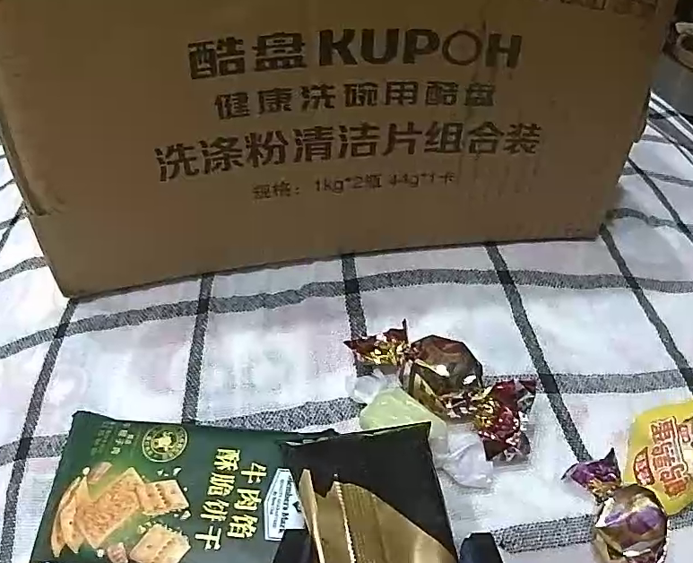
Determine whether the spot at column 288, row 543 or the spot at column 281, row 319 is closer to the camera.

spot at column 288, row 543

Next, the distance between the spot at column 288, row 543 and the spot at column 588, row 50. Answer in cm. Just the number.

18

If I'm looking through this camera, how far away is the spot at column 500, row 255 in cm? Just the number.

23

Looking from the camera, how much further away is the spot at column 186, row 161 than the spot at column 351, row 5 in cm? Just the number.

3

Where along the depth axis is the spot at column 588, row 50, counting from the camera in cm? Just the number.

17

